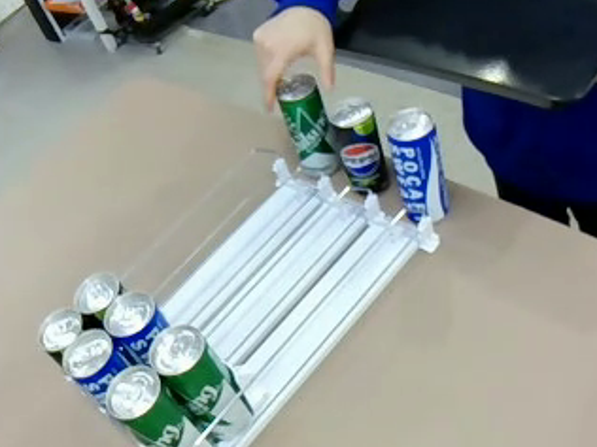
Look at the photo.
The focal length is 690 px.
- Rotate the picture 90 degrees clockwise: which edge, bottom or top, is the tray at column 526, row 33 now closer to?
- bottom
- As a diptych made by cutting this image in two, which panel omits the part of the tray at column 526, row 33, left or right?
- left
